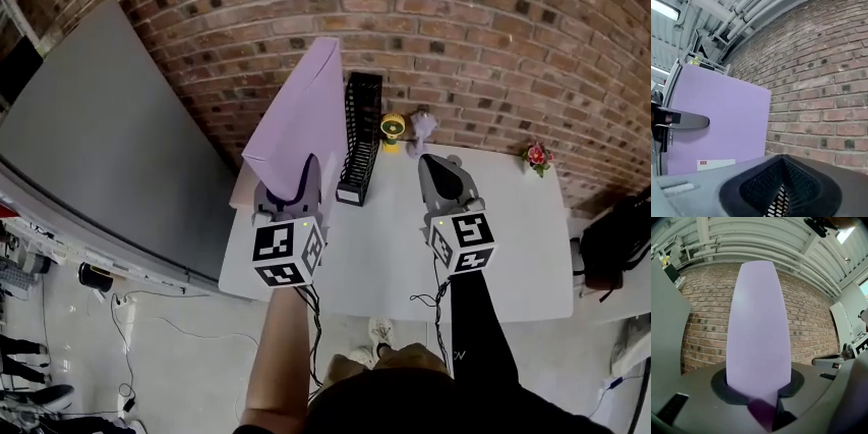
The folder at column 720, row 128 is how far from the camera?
0.238 m

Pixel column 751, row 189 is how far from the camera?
0.066 m

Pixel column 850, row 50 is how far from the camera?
0.322 m

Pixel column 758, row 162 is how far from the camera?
0.095 m

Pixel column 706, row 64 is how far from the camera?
0.747 m

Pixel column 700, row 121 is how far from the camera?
0.205 m

